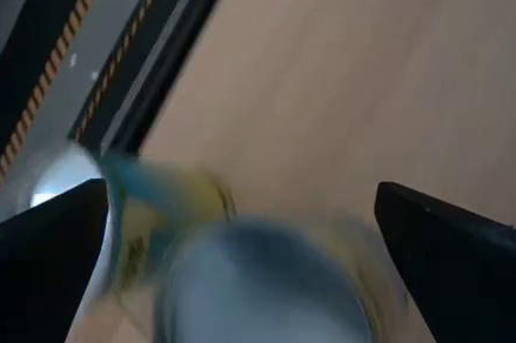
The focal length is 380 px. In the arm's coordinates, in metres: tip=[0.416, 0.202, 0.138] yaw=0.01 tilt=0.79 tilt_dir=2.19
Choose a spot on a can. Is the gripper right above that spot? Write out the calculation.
Can: at (249, 275)
Going straight down, the gripper lands at: (335, 220)
Gap right in the image: about -0.004 m
Gap up in the image: about -0.020 m
Image right, in the arm's axes = (cos(yaw), sin(yaw)) = (cos(0.01), sin(0.01)) = (1.000, 0.010)
Image up, in the arm's axes = (-sin(yaw), cos(yaw)) = (-0.010, 1.000)
Move = gap right * image right + gap up * image up = -0.004 * (1.000, 0.010) + (-0.020) * (-0.010, 1.000) = (-0.004, -0.020) m
Target = tip + move = (0.416, 0.202) + (-0.004, -0.020) = (0.412, 0.182) m
Distance to move = sqrt((-0.004)^2 + (-0.020)^2) = 0.02040 m
Lined up (within 0.02 m)? 0.02040 >= 0.02, so no
